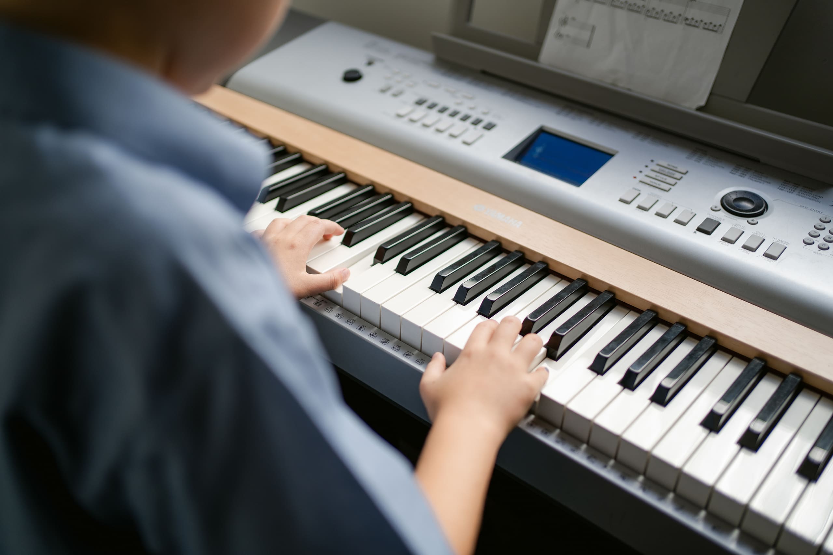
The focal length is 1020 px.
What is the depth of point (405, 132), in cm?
94.7
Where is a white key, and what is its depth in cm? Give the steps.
Position in the image: (757, 463)
Edges: (717, 514), (814, 393)
Apparent span = √((814 - 717)² + (514 - 393)²) = 155 px
Physical span ≈ 10.0 cm
Distance = focal length · physical span / apparent span = 1020 · 10.0 / 155 = 65.8 cm
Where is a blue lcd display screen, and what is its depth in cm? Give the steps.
Position in the image: (562, 158)
Edges: (521, 151), (603, 165)
Apparent span = √((603 - 521)² + (165 - 151)²) = 83 px
Physical span ≈ 7.4 cm
Distance = focal length · physical span / apparent span = 1020 · 7.4 / 83 = 90.9 cm
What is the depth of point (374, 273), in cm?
81.3
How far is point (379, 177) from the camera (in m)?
0.923
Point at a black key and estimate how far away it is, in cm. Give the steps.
Position in the image: (771, 413)
Edges: (745, 447), (799, 375)
Apparent span = √((799 - 745)² + (447 - 375)²) = 90 px
Physical span ≈ 6.0 cm
Distance = focal length · physical span / apparent span = 1020 · 6.0 / 90 = 68.0 cm
